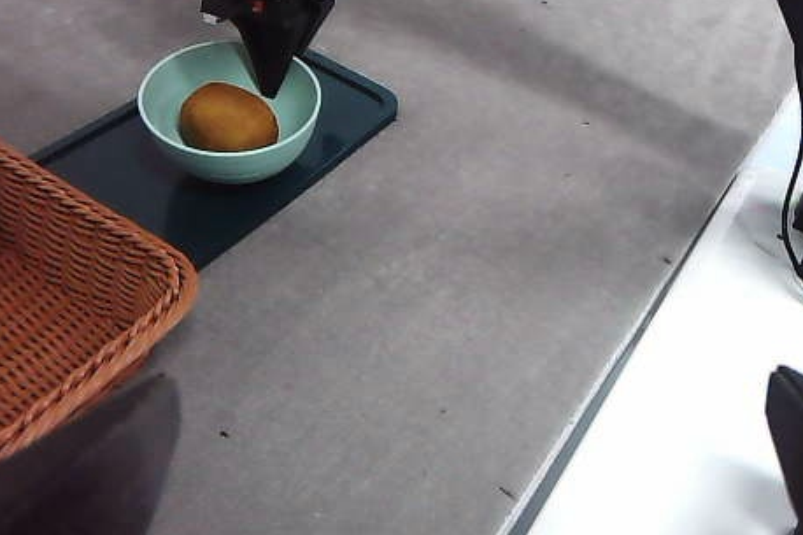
Estimate the straight-line distance from the gripper tips to the brown wicker basket seen at (25, 323). I need it in centimeters. Digits only.
=> 43.4
